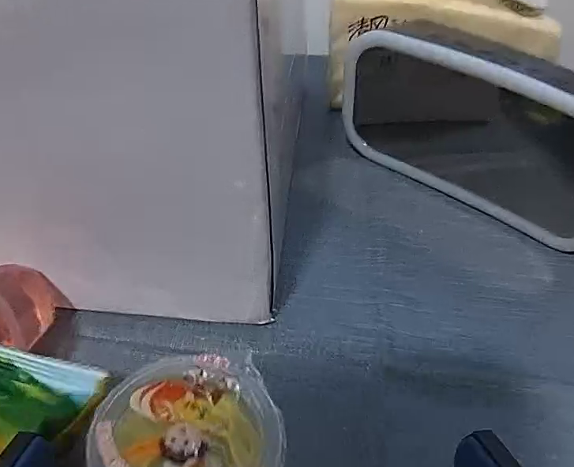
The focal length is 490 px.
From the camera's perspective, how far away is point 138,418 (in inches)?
4.15

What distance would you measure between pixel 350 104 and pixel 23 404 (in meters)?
0.20

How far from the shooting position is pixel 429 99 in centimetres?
20.4

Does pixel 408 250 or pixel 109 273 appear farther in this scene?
pixel 408 250

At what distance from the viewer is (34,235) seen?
0.470 ft

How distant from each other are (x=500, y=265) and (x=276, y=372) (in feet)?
0.34

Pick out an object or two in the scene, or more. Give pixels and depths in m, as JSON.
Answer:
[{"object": "box", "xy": [38, 123], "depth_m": 0.115}, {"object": "cup", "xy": [185, 449], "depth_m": 0.100}]

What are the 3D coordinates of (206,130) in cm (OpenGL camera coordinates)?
(-1.9, 2.5, -11.5)

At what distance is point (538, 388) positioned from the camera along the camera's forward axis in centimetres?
14.5

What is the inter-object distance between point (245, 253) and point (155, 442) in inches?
2.42

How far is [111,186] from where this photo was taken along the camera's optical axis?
0.13 meters

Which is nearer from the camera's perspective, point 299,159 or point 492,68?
point 492,68

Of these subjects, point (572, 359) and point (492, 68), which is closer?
point (572, 359)

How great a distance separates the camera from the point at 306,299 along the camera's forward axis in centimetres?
17.4

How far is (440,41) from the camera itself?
198 millimetres

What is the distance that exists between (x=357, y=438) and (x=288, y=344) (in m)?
0.04

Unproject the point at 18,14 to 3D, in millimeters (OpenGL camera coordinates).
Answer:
(-61, 54, -94)

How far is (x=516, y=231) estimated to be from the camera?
205 mm
